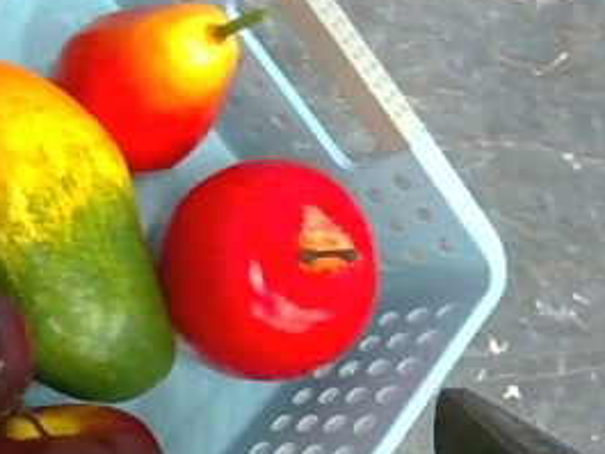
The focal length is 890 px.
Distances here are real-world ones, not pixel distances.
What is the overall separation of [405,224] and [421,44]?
14.9 centimetres

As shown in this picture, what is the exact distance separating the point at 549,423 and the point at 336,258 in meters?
0.22

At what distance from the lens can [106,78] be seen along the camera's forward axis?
299mm

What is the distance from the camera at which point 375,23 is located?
0.45 metres

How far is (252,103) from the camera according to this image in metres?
0.35

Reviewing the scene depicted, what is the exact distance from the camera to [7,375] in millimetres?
243

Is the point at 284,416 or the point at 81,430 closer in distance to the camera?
the point at 81,430

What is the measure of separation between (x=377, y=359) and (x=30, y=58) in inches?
6.86

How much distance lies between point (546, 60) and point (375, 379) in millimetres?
271

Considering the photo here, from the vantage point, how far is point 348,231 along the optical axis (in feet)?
1.03

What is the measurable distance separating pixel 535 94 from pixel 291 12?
0.23 meters

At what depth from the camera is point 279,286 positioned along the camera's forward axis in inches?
11.59

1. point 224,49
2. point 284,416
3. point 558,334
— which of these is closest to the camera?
point 224,49

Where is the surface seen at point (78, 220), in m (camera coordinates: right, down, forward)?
(-0.069, -0.002, 0.268)

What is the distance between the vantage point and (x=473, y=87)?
0.48m

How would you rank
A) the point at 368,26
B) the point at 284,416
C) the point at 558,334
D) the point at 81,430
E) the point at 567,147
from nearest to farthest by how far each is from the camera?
the point at 81,430 < the point at 284,416 < the point at 368,26 < the point at 558,334 < the point at 567,147

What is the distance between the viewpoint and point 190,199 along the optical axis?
0.30 metres

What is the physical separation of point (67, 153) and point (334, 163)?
115mm

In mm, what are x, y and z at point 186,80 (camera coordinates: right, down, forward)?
(-38, -47, 291)

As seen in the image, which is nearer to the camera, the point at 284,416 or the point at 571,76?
the point at 284,416

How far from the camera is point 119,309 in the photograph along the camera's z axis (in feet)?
0.90

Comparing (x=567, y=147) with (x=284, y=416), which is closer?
(x=284, y=416)

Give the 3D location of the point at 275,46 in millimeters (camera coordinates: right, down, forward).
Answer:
(-14, -81, 411)
